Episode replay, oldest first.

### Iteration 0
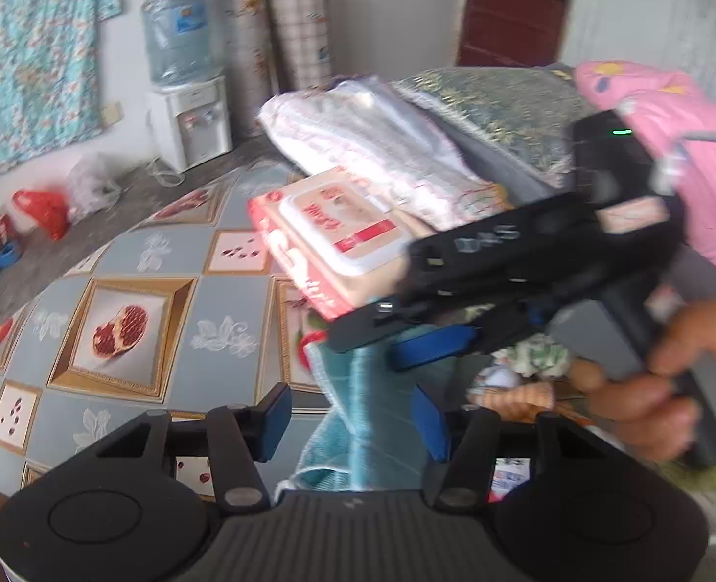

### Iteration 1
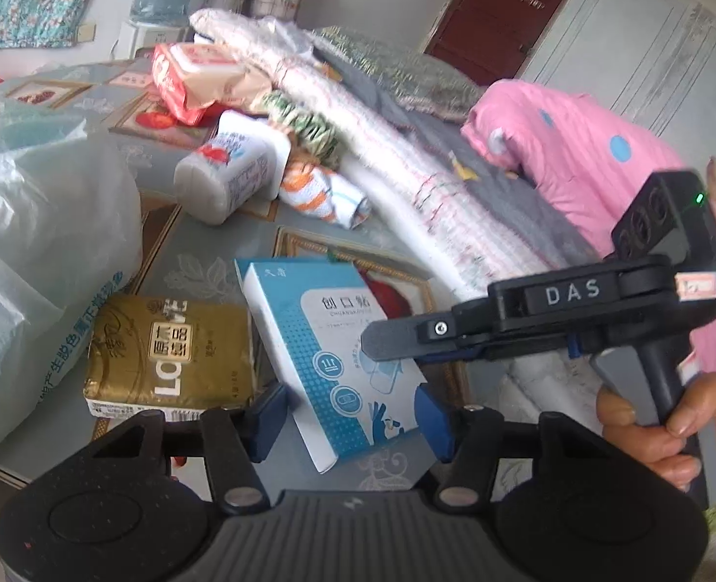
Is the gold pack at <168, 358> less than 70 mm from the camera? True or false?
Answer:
false
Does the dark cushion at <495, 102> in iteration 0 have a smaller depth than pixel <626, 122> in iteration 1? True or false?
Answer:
true
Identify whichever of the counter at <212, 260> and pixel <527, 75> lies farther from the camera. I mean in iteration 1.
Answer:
pixel <527, 75>
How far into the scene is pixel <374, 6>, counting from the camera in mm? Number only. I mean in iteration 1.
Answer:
1854
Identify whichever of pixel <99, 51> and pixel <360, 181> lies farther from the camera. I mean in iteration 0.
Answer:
pixel <99, 51>
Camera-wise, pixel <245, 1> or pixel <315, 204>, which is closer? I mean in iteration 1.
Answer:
pixel <315, 204>
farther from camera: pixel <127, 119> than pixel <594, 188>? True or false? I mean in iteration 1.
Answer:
false
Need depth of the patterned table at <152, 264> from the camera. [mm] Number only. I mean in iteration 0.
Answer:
335
